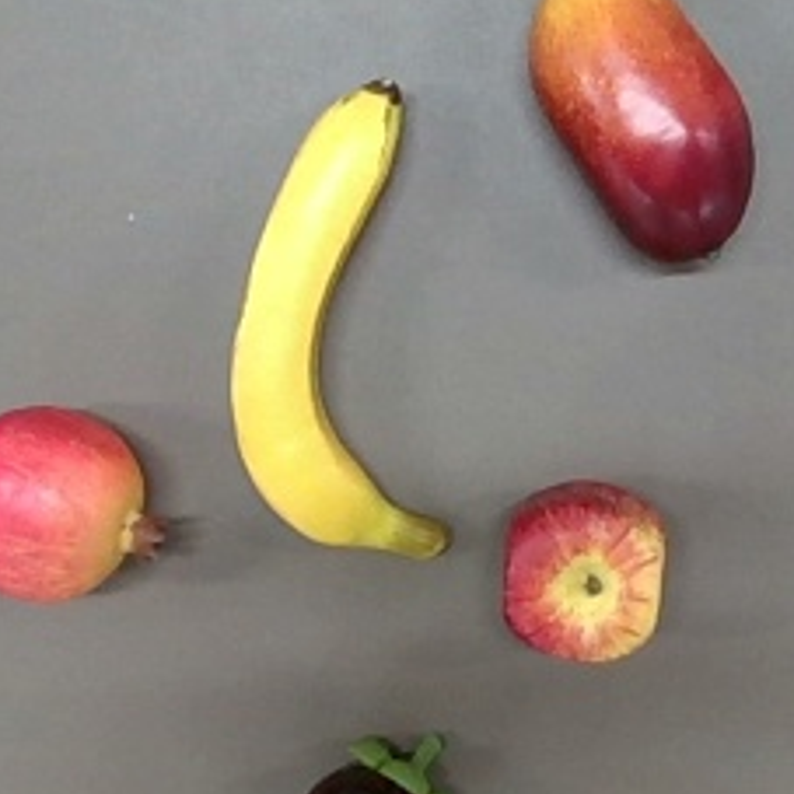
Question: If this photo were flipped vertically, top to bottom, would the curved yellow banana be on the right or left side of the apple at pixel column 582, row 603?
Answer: Left

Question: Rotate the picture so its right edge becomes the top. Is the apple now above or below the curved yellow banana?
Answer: Above

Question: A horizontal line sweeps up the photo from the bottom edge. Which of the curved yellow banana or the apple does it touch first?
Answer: The apple

